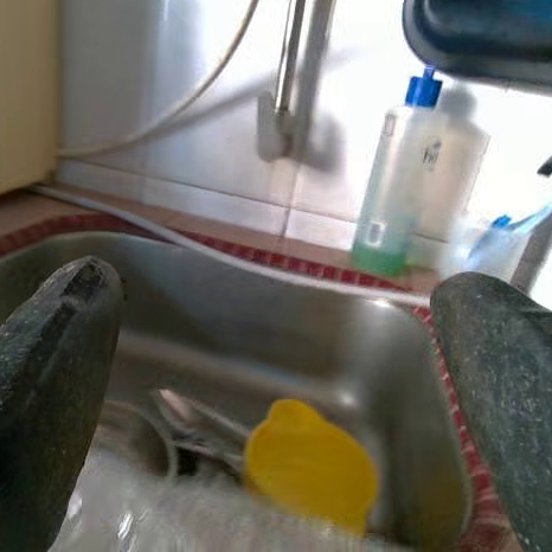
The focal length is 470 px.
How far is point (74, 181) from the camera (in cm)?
62.9
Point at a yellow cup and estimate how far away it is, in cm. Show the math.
Position in the image: (302, 462)
Opposite edges: (248, 441), (377, 484)
Size in the image = sqrt((377 - 248)^2 + (484 - 441)^2) = 136 px
Actual size ≈ 11.6 cm
Distance = focal length * actual size / size in the image = 470 * 11.6 / 136 = 40.1 cm
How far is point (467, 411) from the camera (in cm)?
8.7
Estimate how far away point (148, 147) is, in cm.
59.4
